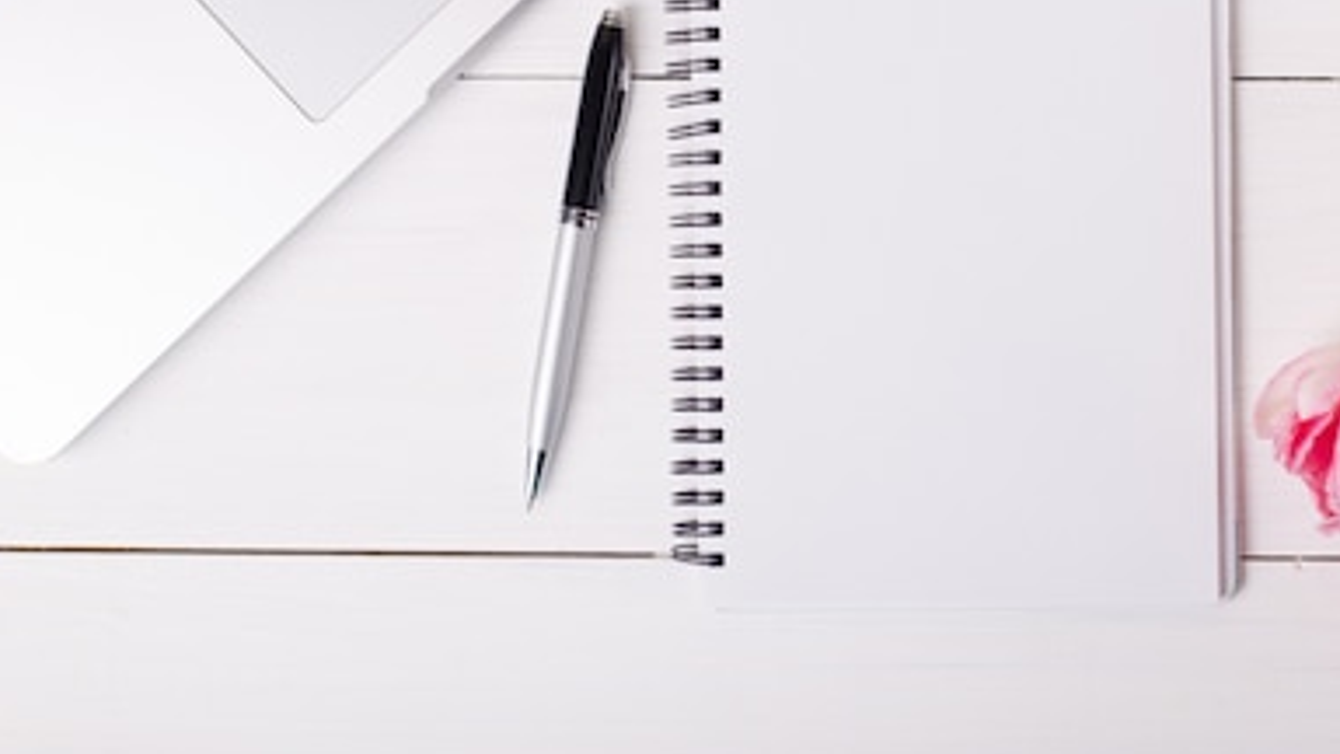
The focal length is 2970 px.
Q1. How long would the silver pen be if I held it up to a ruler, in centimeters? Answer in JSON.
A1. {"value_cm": 14.4}

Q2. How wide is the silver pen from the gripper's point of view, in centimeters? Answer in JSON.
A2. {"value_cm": 1.0}

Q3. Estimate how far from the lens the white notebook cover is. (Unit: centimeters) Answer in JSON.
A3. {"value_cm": 84.9}

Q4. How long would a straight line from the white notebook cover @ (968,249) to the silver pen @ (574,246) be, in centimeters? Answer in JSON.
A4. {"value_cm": 11.3}

